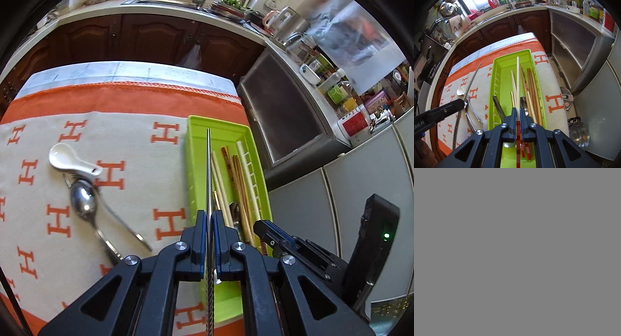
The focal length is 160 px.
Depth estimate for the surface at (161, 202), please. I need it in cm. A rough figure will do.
That's 22 cm.

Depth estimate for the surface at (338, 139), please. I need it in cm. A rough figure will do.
That's 38 cm.

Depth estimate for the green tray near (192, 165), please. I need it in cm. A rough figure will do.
That's 20 cm.

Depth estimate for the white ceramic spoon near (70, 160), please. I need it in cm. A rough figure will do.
That's 18 cm.

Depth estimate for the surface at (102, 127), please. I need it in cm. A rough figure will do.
That's 22 cm.

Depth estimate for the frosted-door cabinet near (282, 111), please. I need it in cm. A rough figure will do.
That's 60 cm.

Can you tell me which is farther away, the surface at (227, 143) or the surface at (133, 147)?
The surface at (227, 143) is farther.

